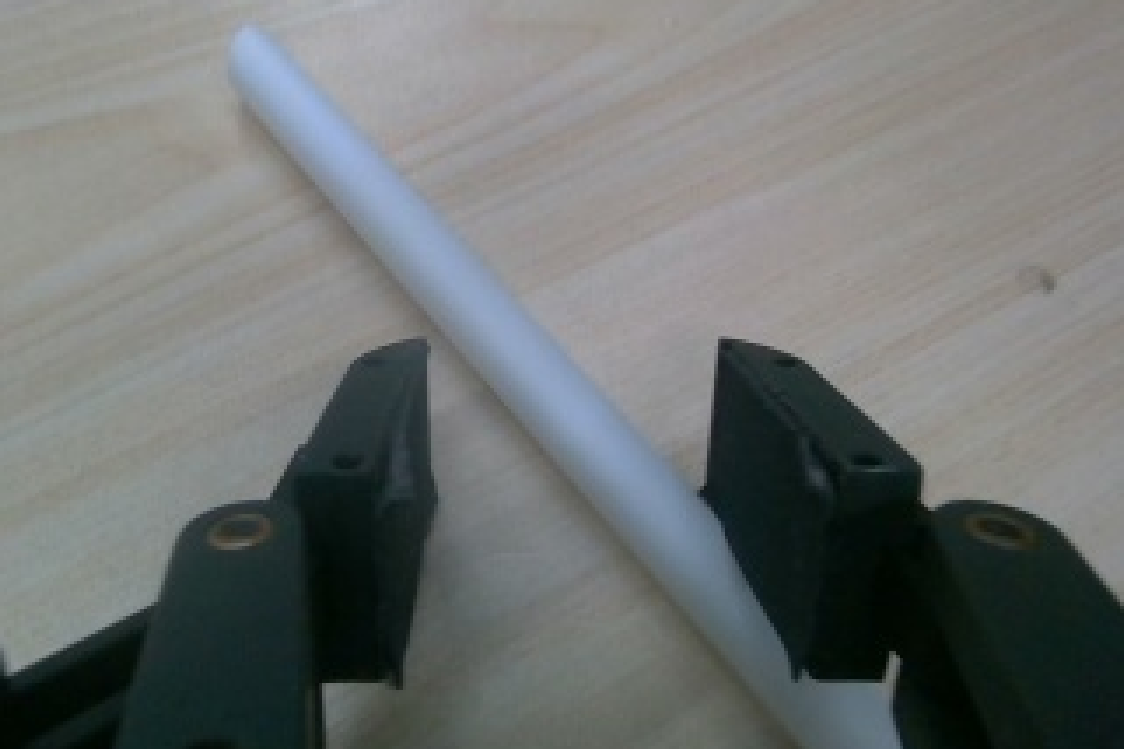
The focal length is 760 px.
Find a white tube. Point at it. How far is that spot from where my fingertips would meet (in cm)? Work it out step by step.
Where the fingertips would meet: at (562, 404), depth ≈ 11.4 cm
White tube: at (835, 712), depth ≈ 8.3 cm
Ahead = object depth - fingertip depth = 8.3 - 11.4 = -3.1 cm
Right of the fingertips ≈ 2.8 cm
Down from the fingertips ≈ 3.2 cm
Total distance = sqrt(ahead^2 + right^2 + down^2) = sqrt((-3.1)^2 + 2.8^2 + 3.2^2) = 5.3 cm
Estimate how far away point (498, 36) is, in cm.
16.1
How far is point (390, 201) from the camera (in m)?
0.127
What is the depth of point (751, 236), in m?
0.141
